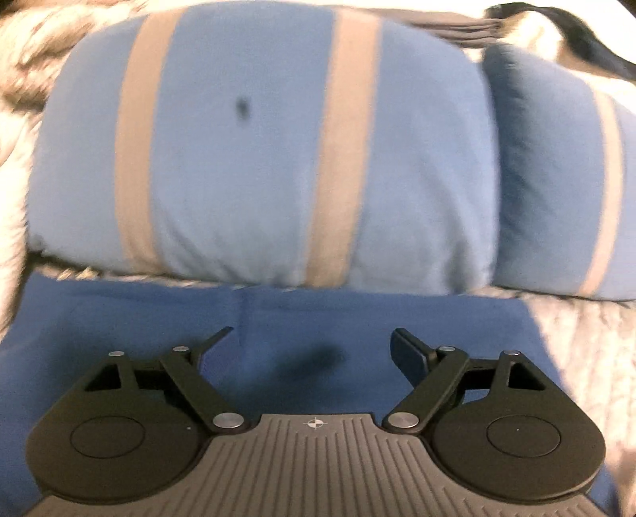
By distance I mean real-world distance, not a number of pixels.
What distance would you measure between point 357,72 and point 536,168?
0.23m

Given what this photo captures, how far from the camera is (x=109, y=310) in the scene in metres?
0.20

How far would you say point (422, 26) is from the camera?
0.925ft

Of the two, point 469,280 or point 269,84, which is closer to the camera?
point 269,84

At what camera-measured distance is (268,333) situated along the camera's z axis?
0.21 meters

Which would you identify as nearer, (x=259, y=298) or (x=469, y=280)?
(x=259, y=298)

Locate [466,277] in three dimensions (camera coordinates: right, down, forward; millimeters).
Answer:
(161, 14, 282)

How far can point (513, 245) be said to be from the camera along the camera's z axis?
0.944 feet

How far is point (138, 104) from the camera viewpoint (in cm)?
20.8

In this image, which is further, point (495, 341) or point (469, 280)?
point (469, 280)

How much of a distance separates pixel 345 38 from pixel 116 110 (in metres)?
0.23

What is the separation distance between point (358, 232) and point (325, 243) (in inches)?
1.24

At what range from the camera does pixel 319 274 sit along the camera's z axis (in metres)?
0.29

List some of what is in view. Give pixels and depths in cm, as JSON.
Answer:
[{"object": "dark blue garment", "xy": [119, 314], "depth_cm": 19.7}]

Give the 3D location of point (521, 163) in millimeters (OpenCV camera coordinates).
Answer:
(236, -116, 257)

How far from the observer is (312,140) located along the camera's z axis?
0.23 m

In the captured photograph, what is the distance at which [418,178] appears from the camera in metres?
0.25

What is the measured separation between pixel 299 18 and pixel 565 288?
0.46 meters
